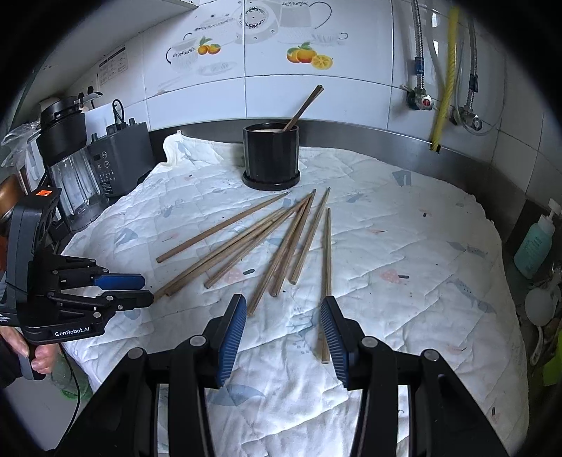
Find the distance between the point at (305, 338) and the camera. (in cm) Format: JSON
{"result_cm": 17.7}
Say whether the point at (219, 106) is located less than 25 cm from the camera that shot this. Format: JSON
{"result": false}
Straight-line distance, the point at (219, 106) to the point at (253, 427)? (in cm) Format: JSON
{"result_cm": 59.9}
